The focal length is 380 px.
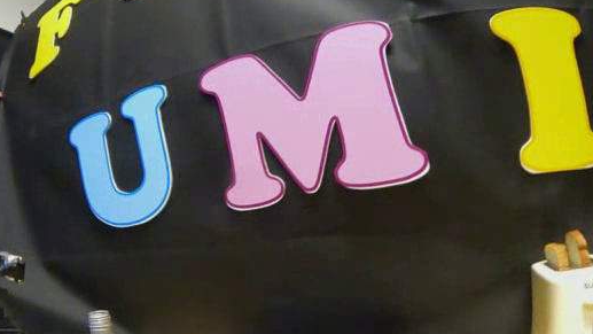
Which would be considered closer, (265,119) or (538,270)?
(538,270)

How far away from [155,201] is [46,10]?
1.236 m

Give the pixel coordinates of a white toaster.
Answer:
(579, 313)

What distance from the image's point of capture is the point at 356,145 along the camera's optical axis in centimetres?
59.3

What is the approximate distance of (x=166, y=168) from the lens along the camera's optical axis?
2.435ft

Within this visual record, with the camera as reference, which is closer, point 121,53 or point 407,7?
point 407,7

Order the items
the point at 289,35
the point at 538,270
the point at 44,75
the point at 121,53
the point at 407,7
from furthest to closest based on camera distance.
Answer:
the point at 44,75 → the point at 121,53 → the point at 289,35 → the point at 407,7 → the point at 538,270

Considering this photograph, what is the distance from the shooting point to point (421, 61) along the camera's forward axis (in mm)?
564

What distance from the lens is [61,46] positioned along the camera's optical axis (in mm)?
1026

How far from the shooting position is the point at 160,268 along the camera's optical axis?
2.420ft

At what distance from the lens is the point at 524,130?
489 mm

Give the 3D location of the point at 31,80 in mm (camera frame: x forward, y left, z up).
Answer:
(1066, 948, 410)

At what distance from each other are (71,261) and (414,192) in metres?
0.873

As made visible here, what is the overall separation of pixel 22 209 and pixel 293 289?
0.944m

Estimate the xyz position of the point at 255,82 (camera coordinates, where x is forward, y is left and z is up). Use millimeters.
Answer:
(684, 75, 186)

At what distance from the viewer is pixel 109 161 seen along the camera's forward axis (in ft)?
2.643

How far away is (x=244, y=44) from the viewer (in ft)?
2.333

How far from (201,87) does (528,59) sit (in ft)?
2.022
